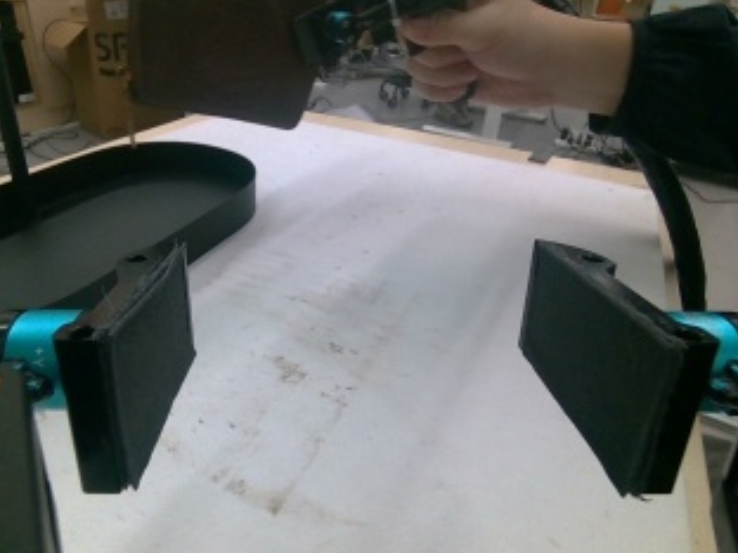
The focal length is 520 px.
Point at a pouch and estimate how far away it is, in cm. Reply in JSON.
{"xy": [218, 48], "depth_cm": 25.7}
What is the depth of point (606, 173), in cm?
54.1
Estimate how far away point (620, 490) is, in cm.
7.8
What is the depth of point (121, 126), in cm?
256.6
